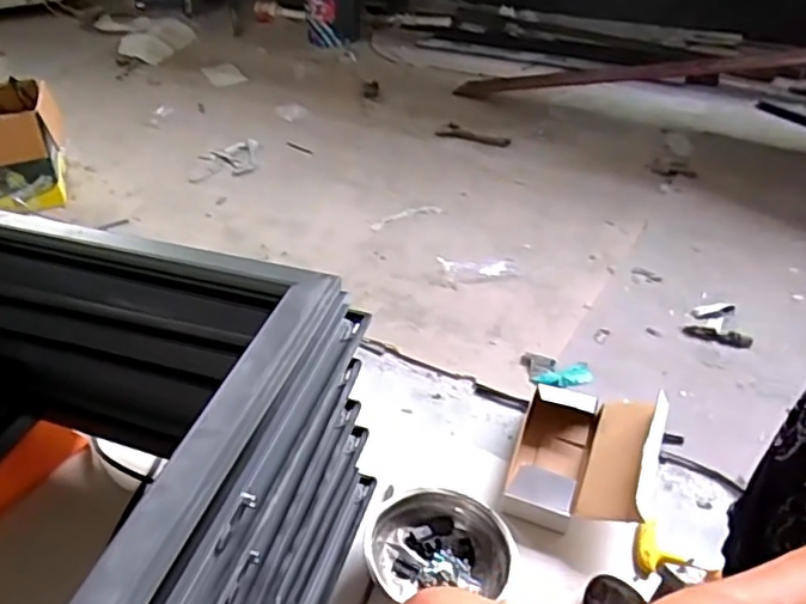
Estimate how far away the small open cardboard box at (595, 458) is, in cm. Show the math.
Edges: (508, 462), (658, 460)
Real size: about 21.7 cm
Apparent size = sqrt((658 - 508)^2 + (462 - 460)^2) = 150 px
Focal length: about 680 px
Depth = focal length * real size / apparent size = 680 * 21.7 / 150 = 98.4 cm
